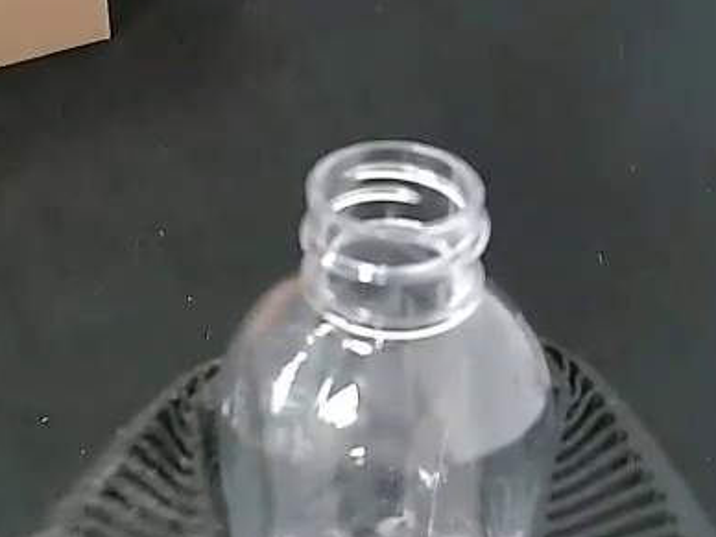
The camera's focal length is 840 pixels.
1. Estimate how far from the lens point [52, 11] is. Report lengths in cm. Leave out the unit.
23.6
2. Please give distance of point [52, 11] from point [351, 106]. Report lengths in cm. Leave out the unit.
9.0
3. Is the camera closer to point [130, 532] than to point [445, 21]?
yep
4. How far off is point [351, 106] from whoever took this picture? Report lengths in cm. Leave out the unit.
27.1
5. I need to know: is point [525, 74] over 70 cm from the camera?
nope
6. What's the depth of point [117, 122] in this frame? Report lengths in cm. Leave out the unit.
25.7
